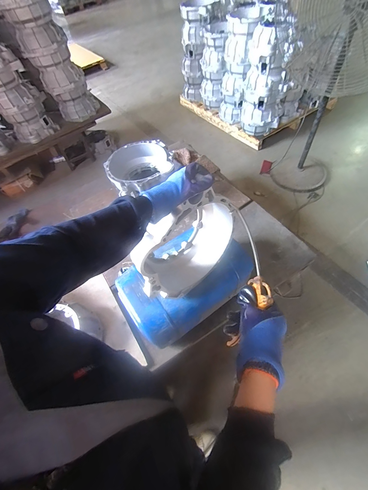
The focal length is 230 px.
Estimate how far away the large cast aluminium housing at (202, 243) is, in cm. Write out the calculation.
Endpoints: (137, 270), (231, 209)
Physical size ~ 32.7 cm
Size in the image = sqrt((231 - 137)**2 + (270 - 209)**2) = 112 px
Distance = focal length * physical size / size in the image = 230 * 32.7 / 112 = 67.2 cm
